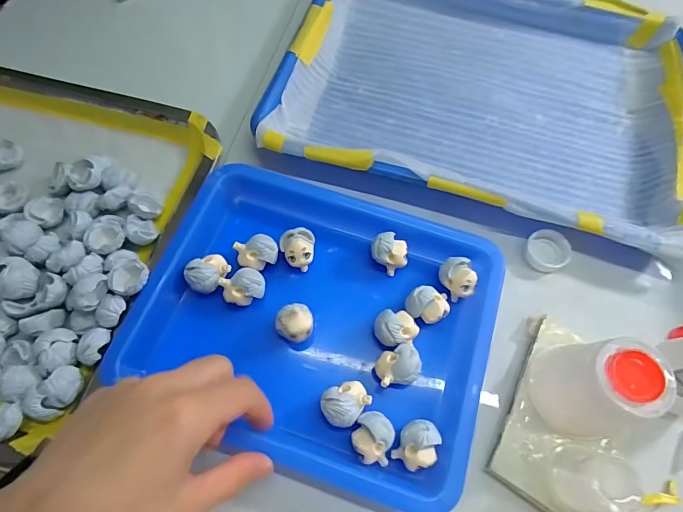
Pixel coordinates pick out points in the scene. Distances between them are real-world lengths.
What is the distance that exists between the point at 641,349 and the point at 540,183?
6.20 inches

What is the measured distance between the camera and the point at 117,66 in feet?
1.493

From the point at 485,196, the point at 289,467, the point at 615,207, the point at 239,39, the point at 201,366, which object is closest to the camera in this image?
the point at 201,366

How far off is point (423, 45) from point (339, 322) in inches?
10.80

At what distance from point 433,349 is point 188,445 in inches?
6.46

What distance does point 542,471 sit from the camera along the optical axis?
0.246m

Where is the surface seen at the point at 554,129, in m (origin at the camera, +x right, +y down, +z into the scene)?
(0.183, -0.109, 0.360)

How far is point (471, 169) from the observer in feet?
1.098

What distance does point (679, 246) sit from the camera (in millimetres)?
288

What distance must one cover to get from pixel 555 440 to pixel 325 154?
0.240m

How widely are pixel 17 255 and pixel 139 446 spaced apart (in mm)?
193

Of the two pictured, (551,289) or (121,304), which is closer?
(121,304)

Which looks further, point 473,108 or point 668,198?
point 473,108

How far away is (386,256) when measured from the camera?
0.941 ft

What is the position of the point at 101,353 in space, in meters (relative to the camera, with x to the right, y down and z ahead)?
(-0.148, 0.060, 0.257)

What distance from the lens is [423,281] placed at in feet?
0.969

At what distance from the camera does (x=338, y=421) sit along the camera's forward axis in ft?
0.801

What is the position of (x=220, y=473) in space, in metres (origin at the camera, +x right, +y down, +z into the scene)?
(-0.058, 0.103, 0.199)

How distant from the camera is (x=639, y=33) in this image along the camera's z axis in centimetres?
38.7

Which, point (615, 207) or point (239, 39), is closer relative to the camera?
point (615, 207)

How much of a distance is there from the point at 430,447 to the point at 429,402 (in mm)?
34

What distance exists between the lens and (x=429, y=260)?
29.7 centimetres

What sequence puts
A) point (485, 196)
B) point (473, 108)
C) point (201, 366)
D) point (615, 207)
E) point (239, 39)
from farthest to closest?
1. point (239, 39)
2. point (473, 108)
3. point (615, 207)
4. point (485, 196)
5. point (201, 366)
